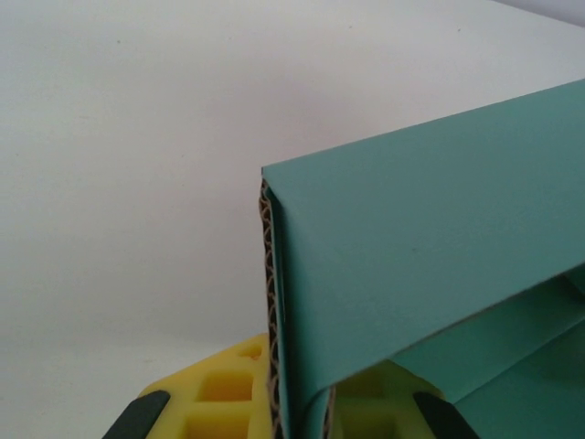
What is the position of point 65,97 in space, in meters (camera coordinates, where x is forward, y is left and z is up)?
(0.212, 0.134, 0.073)

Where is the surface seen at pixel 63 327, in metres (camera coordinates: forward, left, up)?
(0.167, 0.106, -0.051)

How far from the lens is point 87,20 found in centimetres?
23.8

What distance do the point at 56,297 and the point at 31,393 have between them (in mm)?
42

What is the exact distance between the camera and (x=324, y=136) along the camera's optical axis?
262mm

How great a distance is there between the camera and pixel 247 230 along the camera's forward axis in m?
0.215

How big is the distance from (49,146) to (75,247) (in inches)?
2.44

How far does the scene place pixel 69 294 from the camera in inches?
6.82

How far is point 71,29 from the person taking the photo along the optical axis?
9.11 inches

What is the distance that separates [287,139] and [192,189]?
0.077 meters

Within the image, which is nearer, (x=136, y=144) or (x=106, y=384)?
(x=106, y=384)

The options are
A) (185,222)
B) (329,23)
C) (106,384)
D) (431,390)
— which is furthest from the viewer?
(329,23)

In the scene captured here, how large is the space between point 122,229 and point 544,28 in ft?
1.741

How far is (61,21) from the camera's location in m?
0.232

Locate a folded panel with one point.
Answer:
[430,247]

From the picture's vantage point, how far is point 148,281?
0.613 feet

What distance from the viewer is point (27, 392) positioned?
15.4cm

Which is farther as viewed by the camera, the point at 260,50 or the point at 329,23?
the point at 329,23
